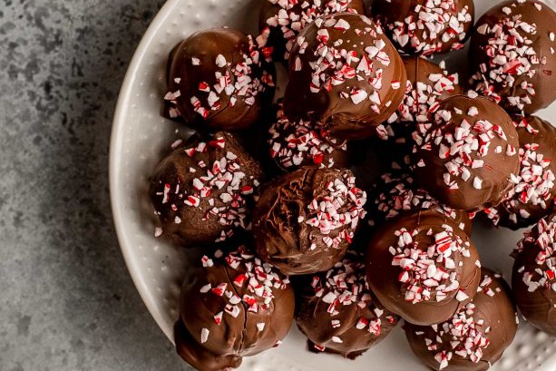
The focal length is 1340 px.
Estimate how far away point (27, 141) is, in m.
0.55
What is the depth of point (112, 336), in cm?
54.3
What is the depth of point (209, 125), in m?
0.50
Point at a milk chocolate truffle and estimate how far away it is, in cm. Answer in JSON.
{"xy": [231, 311], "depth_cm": 48.0}
